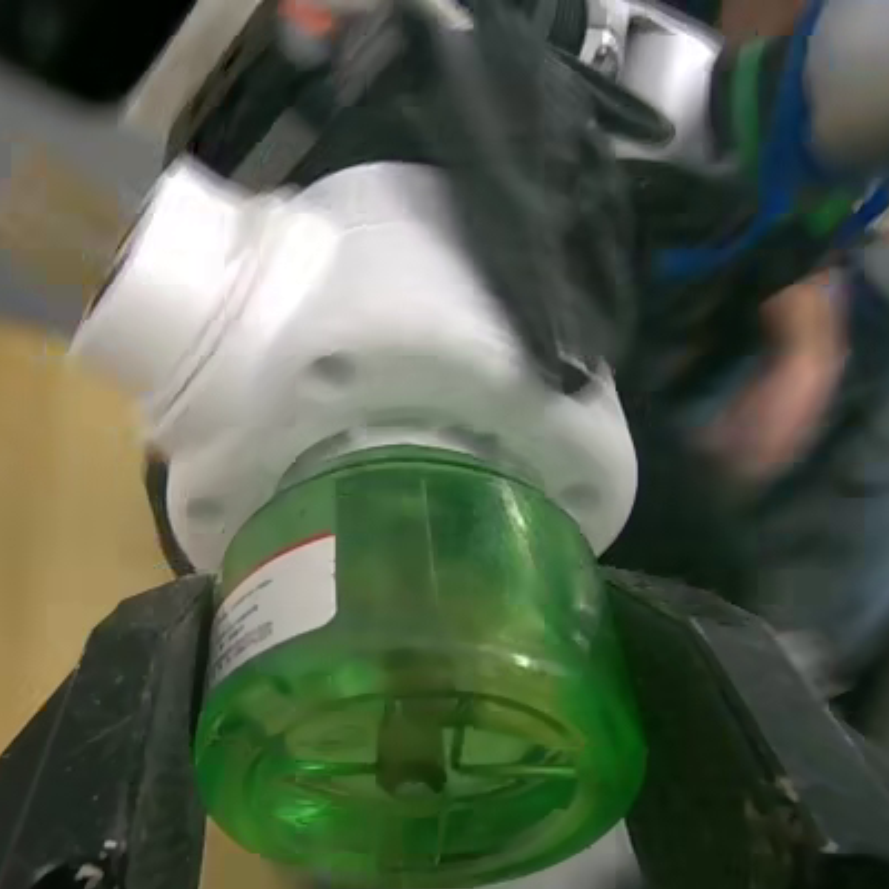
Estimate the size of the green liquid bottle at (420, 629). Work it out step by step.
Actual size ≈ 4.5 cm
Edges: (420, 450), (420, 885)
Size in pixels = 885 − 450 = 435 px
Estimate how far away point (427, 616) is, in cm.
7.2
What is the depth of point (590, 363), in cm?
9.4
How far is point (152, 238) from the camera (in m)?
0.09
